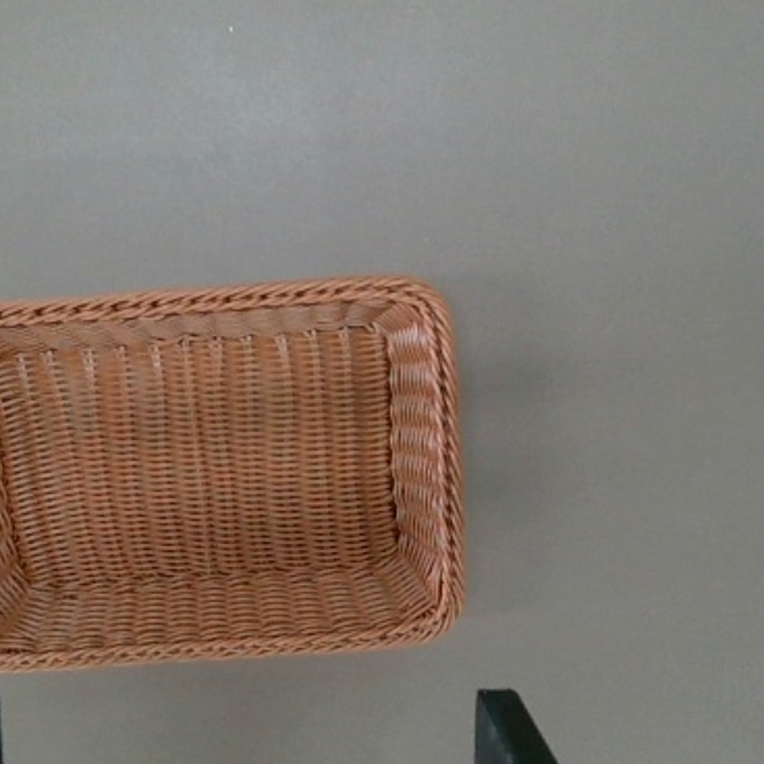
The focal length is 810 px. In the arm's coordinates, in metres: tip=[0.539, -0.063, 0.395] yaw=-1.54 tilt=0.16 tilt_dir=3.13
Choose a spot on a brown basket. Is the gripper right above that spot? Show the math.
Brown basket: pixel (179, 302)
Going straight down, the gripper lands at: (279, 353)
Gap right in the picture ≈ -0.058 m
Gap up in the picture ≈ 0.042 m
Picture right, in the arm's axes = (cos(yaw), sin(yaw)) = (cos(-1.54), sin(-1.54)) = (0.031, -1.000)
Picture up, in the arm's axes = (-sin(yaw), cos(yaw)) = (1.000, 0.031)
Move = gap right · picture right + gap up · picture up = -0.058 · (0.031, -1.000) + 0.042 · (1.000, 0.031) = (0.040, 0.059) m
Target = tip + move = (0.539, -0.063) + (0.040, 0.059) = (0.579, -0.004) m
Distance to move = √(0.040² + 0.059²) = 0.071 m
Lined up (within 0.02 m)? 0.071 ≥ 0.02, so no
